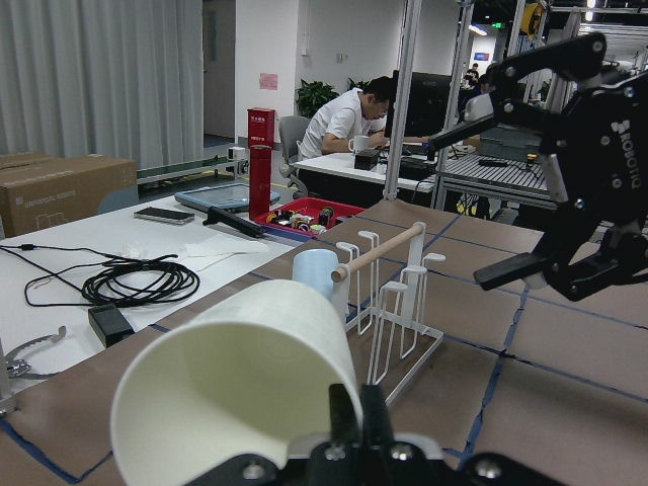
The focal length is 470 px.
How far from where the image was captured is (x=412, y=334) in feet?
2.436

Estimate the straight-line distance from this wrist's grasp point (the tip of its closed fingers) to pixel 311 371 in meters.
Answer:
0.050

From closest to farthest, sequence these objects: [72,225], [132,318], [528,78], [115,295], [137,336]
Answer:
1. [528,78]
2. [137,336]
3. [132,318]
4. [115,295]
5. [72,225]

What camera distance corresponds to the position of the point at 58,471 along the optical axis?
45.0 cm

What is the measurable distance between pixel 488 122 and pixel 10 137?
12.147 ft

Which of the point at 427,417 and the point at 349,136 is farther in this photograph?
the point at 349,136

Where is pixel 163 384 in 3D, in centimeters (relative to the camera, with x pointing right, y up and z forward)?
(-6.2, -5.3, 17.5)

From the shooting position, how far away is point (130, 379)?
0.520 ft

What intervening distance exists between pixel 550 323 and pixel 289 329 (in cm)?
78.0

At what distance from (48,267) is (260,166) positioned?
0.594 m

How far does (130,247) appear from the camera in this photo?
3.774 ft

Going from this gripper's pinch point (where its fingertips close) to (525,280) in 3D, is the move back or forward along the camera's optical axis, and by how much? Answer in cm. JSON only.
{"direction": "forward", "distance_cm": 13.3}

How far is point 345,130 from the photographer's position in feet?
8.408

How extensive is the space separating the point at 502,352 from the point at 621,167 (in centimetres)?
50.9

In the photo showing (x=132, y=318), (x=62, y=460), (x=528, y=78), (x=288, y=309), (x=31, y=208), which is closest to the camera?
(x=288, y=309)

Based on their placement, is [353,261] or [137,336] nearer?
[353,261]

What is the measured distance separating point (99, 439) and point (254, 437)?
15.21 inches

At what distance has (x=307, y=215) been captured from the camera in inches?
58.72

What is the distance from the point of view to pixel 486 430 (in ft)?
1.819

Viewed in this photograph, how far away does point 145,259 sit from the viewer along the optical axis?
1092mm

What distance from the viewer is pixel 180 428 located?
0.581ft

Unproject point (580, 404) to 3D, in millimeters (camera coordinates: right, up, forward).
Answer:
(332, -214, 614)

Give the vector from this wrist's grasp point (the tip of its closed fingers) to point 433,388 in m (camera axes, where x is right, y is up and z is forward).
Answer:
(0.128, -0.135, 0.461)

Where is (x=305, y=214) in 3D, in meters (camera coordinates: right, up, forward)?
(-0.073, 0.090, 1.490)

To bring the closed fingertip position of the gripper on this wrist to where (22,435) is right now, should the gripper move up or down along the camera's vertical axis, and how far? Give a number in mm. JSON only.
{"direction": "down", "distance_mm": 144}

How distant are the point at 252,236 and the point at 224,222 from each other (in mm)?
111

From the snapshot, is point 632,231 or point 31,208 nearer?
point 632,231
